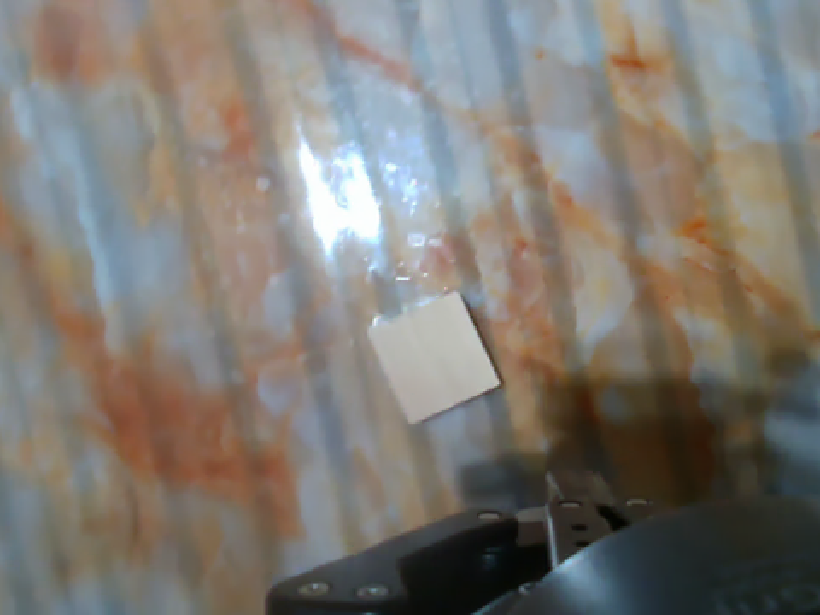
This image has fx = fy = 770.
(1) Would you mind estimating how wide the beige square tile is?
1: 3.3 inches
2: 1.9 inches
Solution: 2: 1.9 inches
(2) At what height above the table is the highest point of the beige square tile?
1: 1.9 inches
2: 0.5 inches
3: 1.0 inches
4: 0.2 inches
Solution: 1: 1.9 inches
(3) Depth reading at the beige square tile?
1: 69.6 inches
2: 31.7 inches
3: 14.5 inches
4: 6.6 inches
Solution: 3: 14.5 inches
